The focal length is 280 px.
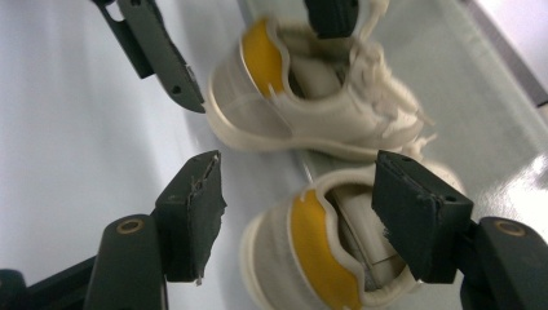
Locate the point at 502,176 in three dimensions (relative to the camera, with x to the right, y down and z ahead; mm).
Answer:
(201, 19, 245)

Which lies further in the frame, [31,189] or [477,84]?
[477,84]

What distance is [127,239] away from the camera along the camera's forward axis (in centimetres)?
5.9

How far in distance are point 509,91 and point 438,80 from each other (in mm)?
91

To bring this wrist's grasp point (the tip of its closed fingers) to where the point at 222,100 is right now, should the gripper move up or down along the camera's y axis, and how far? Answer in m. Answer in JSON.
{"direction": "up", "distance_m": 0.036}

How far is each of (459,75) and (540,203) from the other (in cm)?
13.8

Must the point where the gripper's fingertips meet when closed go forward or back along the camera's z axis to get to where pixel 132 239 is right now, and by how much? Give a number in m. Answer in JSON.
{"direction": "back", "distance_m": 0.054}

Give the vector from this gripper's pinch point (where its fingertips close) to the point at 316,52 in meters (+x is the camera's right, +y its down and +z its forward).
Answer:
(0.015, -0.064, 0.044)

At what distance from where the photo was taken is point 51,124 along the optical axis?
0.174 meters

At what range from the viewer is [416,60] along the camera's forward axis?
11.08 inches

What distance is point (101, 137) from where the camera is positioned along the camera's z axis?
179 millimetres

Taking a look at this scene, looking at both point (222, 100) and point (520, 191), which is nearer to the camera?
point (222, 100)

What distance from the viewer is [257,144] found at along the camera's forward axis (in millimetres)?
163

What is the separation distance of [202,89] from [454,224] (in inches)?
7.30

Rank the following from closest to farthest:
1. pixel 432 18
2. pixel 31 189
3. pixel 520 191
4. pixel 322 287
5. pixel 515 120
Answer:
pixel 322 287 → pixel 31 189 → pixel 520 191 → pixel 515 120 → pixel 432 18

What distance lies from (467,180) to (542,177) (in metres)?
0.086

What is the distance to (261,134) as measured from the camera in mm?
158

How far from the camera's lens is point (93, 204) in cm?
16.2

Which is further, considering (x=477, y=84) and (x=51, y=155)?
(x=477, y=84)

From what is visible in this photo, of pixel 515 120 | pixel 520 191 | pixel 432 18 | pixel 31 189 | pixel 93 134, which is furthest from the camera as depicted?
pixel 432 18

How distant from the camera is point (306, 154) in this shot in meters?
0.204

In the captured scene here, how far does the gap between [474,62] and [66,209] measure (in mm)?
389

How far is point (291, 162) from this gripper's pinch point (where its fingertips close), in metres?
0.091

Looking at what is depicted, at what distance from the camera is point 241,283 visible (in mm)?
164

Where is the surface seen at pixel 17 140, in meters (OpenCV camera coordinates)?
(-0.152, -0.009, 0.166)

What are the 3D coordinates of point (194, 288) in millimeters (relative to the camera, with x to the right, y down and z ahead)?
(-44, 75, 157)

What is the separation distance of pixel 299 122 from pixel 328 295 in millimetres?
84
